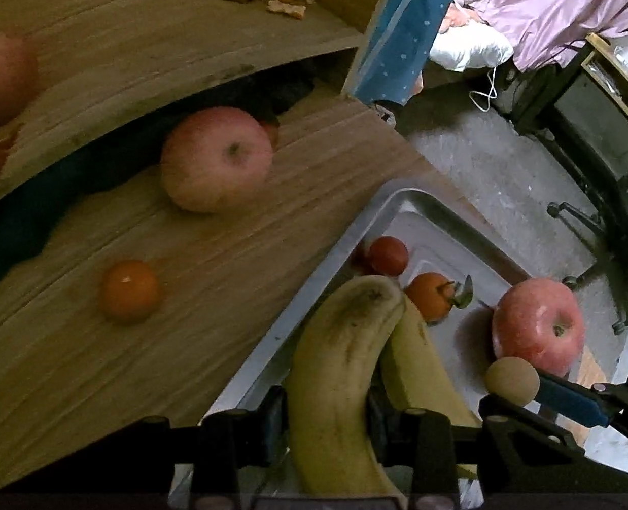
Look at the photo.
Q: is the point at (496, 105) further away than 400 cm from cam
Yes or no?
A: no
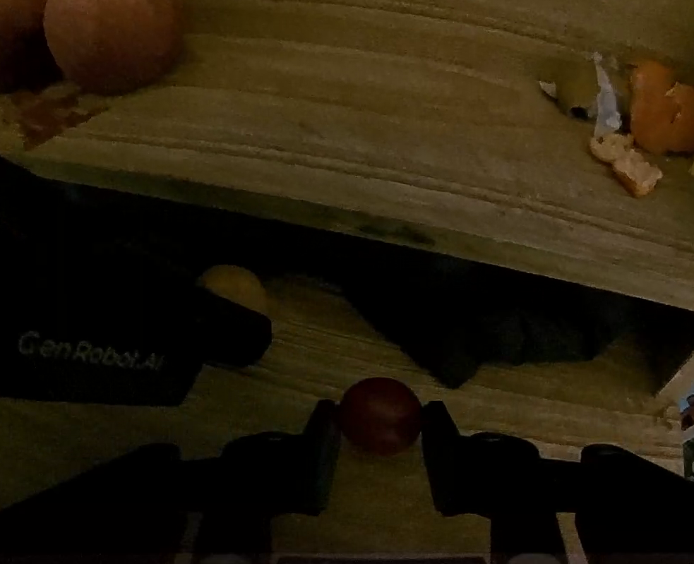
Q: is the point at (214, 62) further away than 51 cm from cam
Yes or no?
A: no
